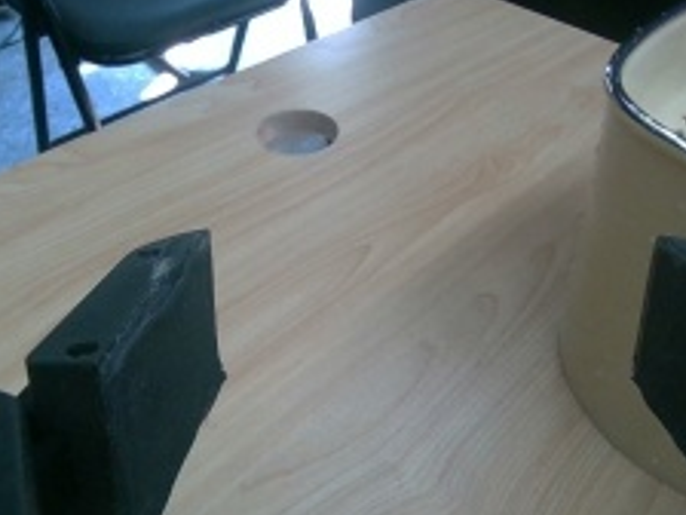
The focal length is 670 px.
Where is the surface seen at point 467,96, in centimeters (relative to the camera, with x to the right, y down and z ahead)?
(8.2, -10.6, 43.4)

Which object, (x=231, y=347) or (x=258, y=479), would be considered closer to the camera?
(x=258, y=479)

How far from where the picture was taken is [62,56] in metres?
0.905

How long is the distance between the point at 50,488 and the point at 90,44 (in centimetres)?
91.6

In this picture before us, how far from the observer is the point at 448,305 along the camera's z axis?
0.304 m

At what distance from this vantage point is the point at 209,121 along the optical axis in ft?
1.367

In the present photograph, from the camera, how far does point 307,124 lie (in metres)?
0.416

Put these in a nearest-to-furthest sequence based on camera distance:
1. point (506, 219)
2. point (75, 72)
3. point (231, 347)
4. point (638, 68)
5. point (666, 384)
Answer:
point (666, 384) < point (638, 68) < point (231, 347) < point (506, 219) < point (75, 72)

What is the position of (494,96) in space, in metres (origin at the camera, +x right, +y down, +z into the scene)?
(0.100, -0.106, 0.434)

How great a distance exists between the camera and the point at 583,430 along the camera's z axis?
254 mm

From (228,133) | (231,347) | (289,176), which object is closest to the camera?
(231,347)

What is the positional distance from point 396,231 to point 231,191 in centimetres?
9.5

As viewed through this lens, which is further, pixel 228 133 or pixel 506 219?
pixel 228 133

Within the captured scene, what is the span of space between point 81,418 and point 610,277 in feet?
0.615

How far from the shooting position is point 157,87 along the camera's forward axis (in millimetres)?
1559

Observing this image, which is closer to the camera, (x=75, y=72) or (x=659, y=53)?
(x=659, y=53)

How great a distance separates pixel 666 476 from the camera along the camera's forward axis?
9.29 inches

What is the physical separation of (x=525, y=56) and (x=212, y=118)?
0.225 meters

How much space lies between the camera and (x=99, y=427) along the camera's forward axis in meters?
0.071

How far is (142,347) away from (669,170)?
0.152 meters

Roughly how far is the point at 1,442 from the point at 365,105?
1.259 ft

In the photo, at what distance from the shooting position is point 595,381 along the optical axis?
0.810 ft

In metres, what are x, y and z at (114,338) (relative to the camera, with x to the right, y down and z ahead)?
(-0.025, 0.009, 0.074)
